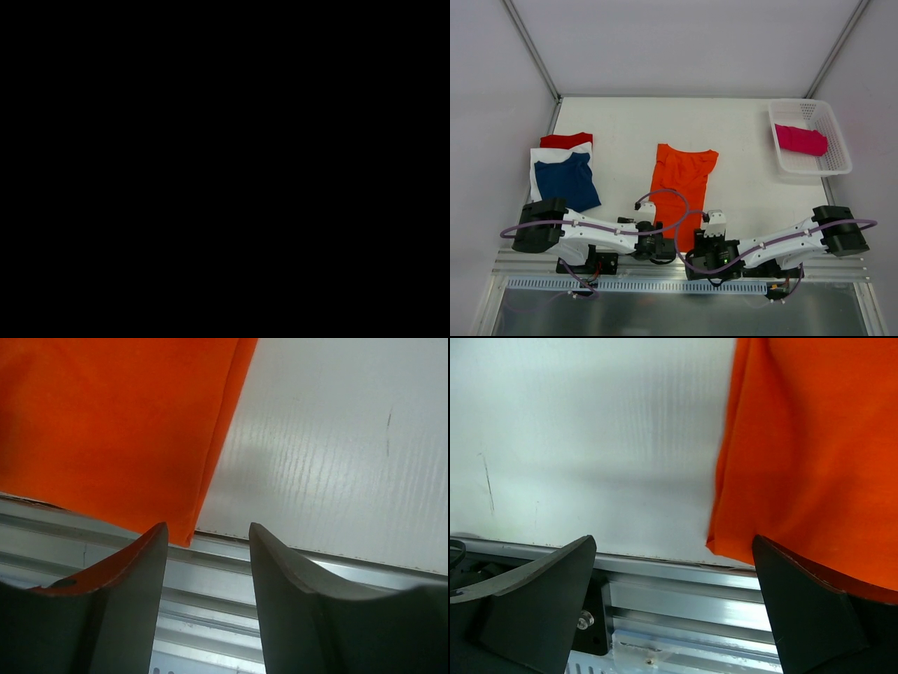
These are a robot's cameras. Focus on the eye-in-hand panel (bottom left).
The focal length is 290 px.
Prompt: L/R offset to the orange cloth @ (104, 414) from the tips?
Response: left 7.1 centimetres

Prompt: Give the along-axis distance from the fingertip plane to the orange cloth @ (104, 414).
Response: roughly 8.4 centimetres

